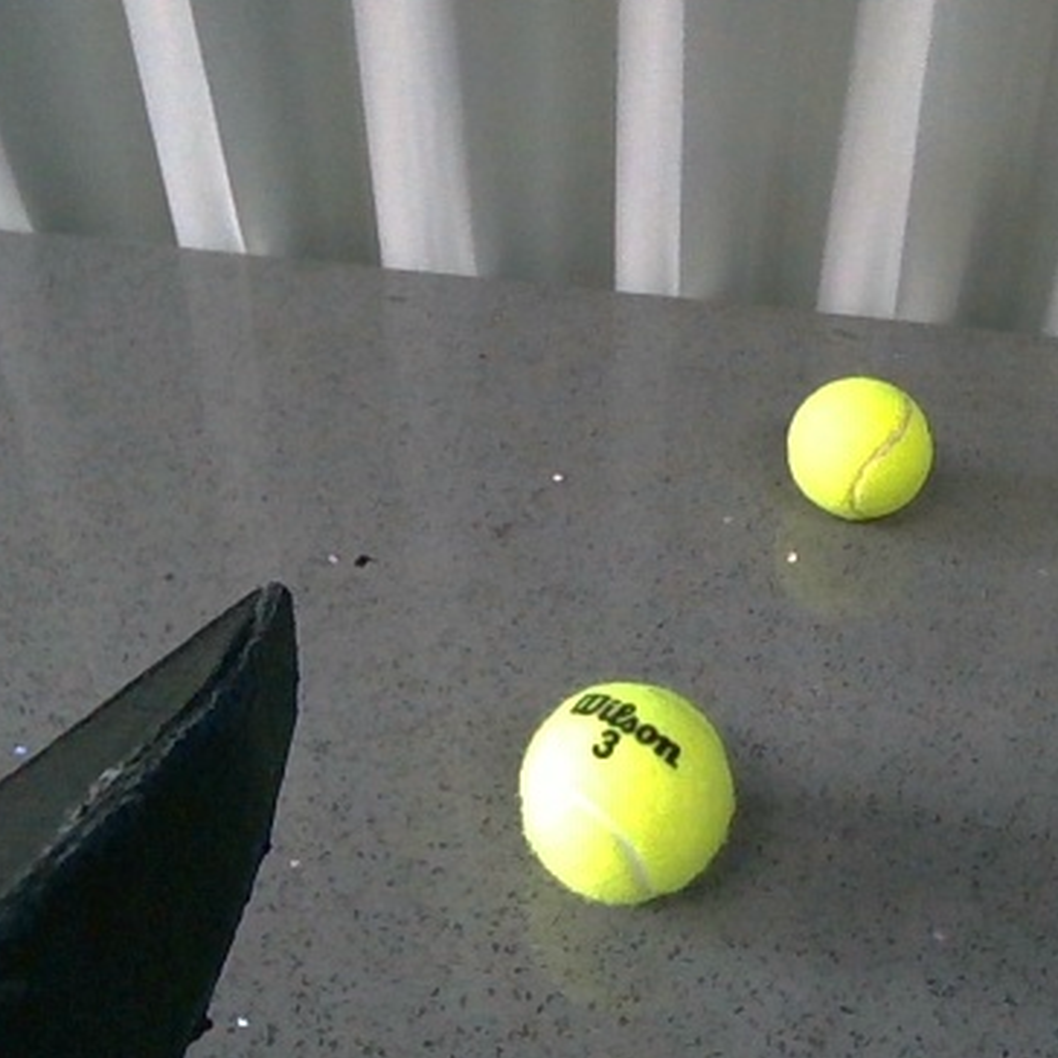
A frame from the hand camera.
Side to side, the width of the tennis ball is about 2.6 inches.
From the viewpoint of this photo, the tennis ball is 13.5 inches away.
